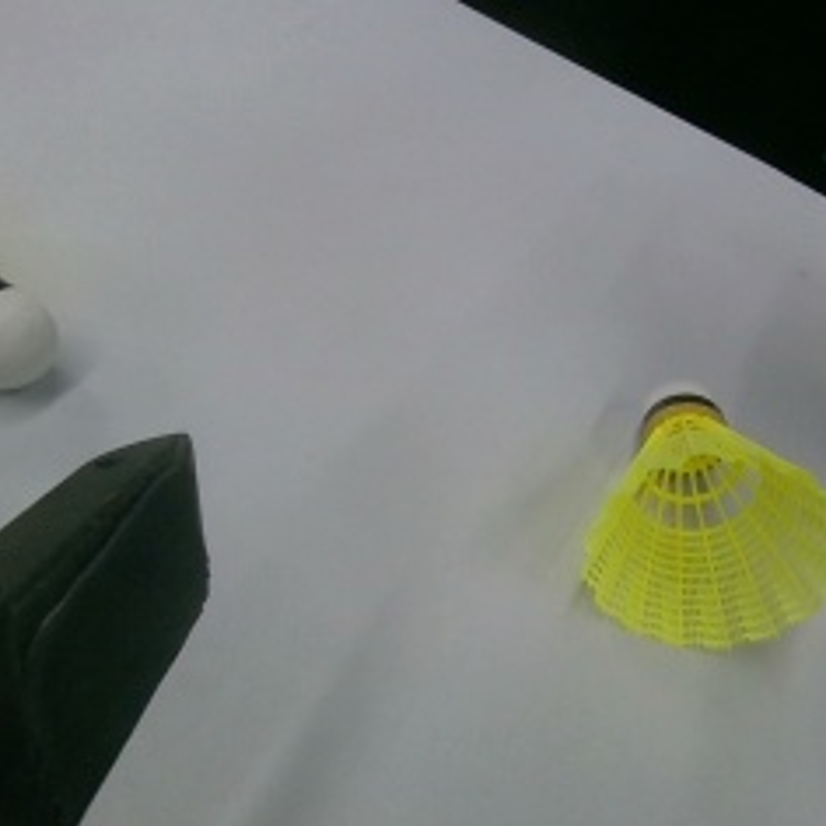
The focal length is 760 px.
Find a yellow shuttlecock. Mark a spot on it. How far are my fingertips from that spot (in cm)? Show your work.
Where the fingertips would meet: pixel (521, 470), depth ≈ 11.4 cm
Yellow shuttlecock: pixel (719, 540), depth ≈ 22.4 cm
Ahead = object depth - fingertip depth = 22.4 - 11.4 = 11.0 cm
Right of the fingertips ≈ 6.8 cm
Down from the fingertips ≈ 2.8 cm
Distance = √(ahead² + right² + down²) = √(11.0² + 6.8² + 2.8²) = 13.2 cm
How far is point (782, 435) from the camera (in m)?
0.279
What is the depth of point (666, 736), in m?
0.193
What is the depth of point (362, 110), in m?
0.340
